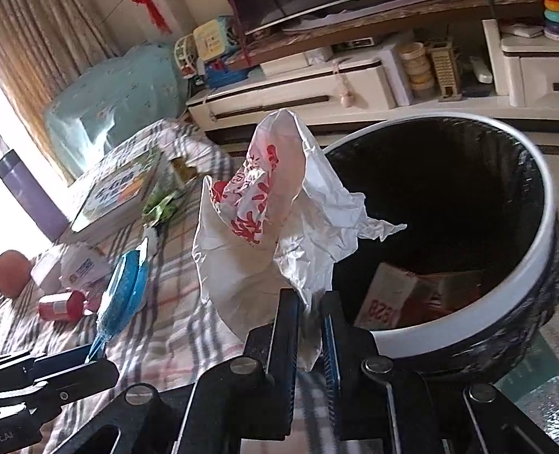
pixel column 171, row 88/pixel column 367, row 16 closer to camera: Pixel column 367, row 16.
pixel column 268, row 284 camera distance: 128 millimetres.
farther of pixel column 293, row 0 and pixel column 187, row 236: Pixel column 293, row 0.
greater camera distance (pixel column 297, row 138, pixel column 155, row 198): Pixel column 155, row 198.
d(pixel column 155, row 198, pixel column 293, row 0): 1238 millimetres.
straight-line distance pixel column 297, row 138 to pixel column 171, row 88: 1883 millimetres.
measured distance pixel column 187, row 236 to pixel column 367, row 16: 1016 millimetres.
